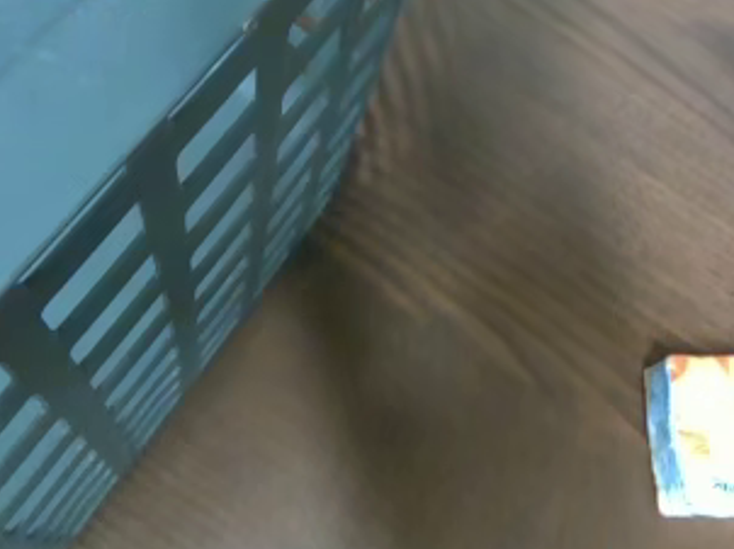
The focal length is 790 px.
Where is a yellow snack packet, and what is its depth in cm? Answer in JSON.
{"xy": [718, 474], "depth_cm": 36.0}
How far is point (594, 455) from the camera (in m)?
0.38
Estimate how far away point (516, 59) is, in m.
0.43
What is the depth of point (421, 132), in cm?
40.8
